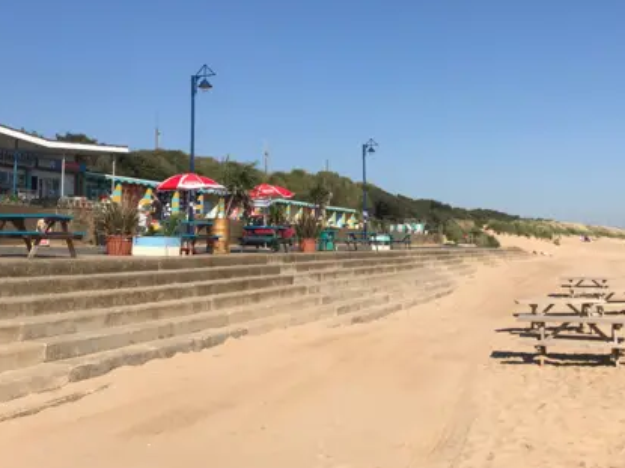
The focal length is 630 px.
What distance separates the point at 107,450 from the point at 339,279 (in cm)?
824

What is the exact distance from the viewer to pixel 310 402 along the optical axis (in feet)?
18.8

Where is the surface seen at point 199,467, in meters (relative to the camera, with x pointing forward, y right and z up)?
(4.14, -0.73, -1.51)

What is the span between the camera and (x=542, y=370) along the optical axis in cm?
716

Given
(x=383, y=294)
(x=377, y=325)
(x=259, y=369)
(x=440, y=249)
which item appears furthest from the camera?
(x=440, y=249)

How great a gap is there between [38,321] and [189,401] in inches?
65.4

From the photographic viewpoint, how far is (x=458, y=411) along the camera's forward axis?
5.59 meters

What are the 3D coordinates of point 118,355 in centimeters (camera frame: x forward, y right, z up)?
(608, -182, -115)

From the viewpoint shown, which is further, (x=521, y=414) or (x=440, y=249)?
(x=440, y=249)

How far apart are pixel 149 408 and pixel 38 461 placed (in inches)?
46.7

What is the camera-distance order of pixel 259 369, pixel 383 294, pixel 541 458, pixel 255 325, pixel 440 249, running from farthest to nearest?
pixel 440 249 > pixel 383 294 > pixel 255 325 > pixel 259 369 > pixel 541 458

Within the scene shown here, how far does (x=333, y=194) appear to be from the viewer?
148 feet

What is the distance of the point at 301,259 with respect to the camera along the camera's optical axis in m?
12.0

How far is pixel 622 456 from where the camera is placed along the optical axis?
431 centimetres

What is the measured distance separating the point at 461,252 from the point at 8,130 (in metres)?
16.4

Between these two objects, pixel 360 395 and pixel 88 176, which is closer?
pixel 360 395

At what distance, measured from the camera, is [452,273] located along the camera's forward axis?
19615 millimetres

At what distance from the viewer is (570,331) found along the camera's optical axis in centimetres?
970

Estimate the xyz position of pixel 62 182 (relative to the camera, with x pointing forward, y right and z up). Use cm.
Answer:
(2315, -890, 183)

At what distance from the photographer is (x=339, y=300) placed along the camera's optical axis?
1126 cm

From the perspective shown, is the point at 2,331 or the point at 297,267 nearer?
the point at 2,331

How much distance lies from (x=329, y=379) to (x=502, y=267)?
20240 millimetres

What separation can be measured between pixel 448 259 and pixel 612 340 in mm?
13741
